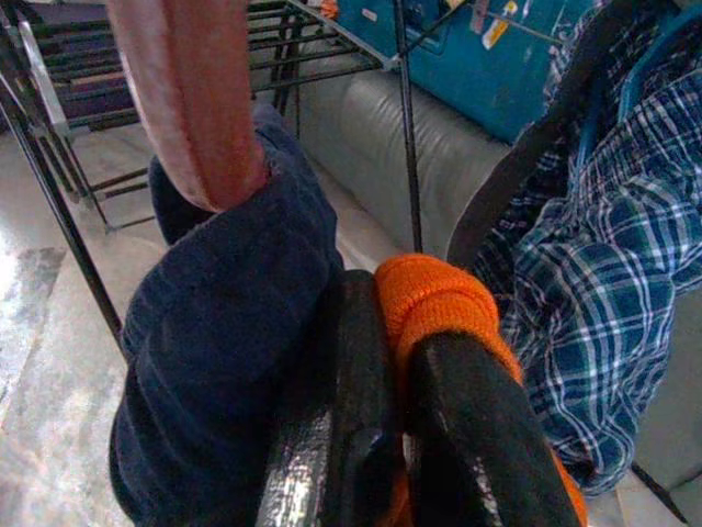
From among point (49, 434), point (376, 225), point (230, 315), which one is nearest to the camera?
point (230, 315)

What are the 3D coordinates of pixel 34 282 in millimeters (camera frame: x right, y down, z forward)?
(-675, 48, 931)

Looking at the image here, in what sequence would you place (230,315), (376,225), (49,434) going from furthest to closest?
1. (376,225)
2. (49,434)
3. (230,315)

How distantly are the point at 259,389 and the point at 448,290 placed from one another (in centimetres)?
3.4

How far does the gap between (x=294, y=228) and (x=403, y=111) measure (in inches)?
29.20

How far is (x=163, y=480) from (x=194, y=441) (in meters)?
0.012

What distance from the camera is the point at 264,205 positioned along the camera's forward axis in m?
0.071

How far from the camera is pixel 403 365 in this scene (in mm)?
68

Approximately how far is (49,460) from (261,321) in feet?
2.748

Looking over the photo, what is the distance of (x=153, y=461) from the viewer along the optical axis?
77 millimetres

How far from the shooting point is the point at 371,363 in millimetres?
64

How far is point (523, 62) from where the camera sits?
25.11 inches

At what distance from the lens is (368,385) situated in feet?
0.201

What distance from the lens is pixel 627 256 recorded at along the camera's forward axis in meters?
0.225

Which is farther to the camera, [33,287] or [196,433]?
[33,287]

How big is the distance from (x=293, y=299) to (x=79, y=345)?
94.1 centimetres

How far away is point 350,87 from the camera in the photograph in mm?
899

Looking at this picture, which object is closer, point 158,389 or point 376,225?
point 158,389

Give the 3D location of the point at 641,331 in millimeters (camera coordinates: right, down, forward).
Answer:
(140, 35, 218)

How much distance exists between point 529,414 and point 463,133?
0.749m

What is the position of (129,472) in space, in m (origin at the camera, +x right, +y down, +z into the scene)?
(-0.042, 0.039, 0.082)

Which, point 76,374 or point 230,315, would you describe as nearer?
point 230,315

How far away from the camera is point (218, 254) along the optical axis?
0.224 feet
